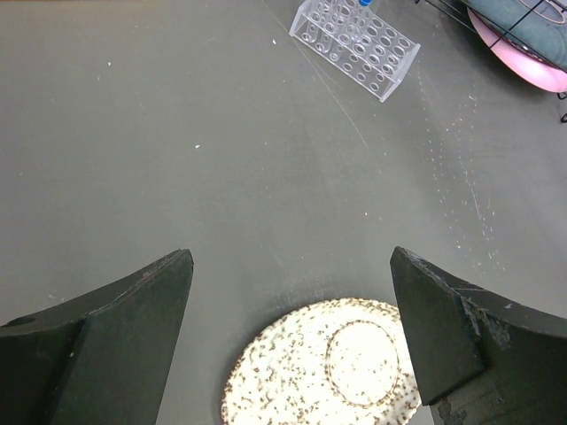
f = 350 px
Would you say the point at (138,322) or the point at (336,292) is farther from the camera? The point at (336,292)
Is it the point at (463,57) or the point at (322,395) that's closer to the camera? The point at (322,395)
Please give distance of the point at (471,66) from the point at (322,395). 47.0 centimeters
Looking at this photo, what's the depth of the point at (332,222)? 32.0 centimeters
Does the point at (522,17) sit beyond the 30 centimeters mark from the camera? Yes
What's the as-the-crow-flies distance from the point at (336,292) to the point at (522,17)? 43.8 centimeters
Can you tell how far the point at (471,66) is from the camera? 48.1 centimeters
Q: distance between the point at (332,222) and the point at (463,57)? 34.7 centimeters
